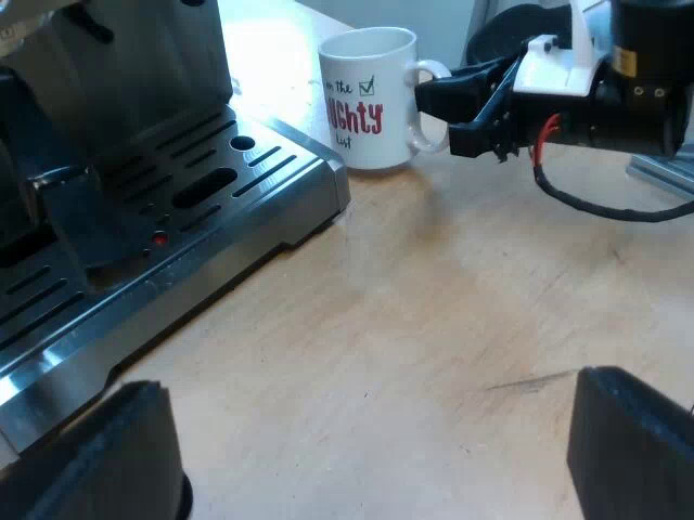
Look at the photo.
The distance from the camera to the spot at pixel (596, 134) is 16.2 inches.
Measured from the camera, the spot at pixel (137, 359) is 16.7 inches away.
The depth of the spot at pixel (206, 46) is 19.6 inches.
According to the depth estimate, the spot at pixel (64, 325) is 14.5 inches from the camera.
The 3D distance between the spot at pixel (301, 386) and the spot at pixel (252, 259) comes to 3.8 inches.
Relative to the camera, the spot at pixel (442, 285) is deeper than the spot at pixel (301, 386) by 2.8 inches.
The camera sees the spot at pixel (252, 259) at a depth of 17.9 inches.
